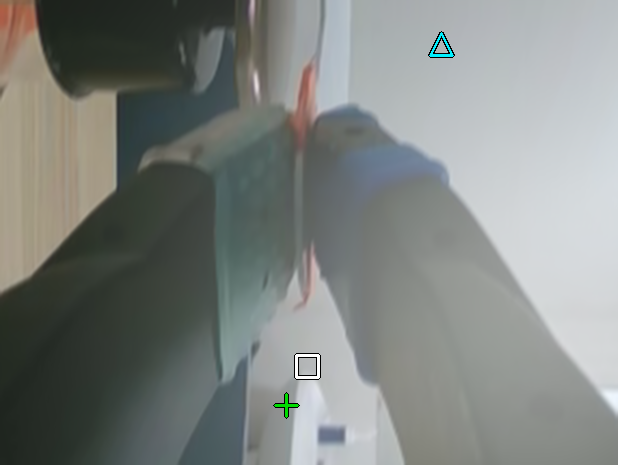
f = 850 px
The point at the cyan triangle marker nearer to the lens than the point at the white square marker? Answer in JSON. {"value": true}
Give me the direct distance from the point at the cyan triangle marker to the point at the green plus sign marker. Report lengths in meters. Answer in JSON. {"value_m": 1.24}
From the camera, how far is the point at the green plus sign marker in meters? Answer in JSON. {"value_m": 2.37}
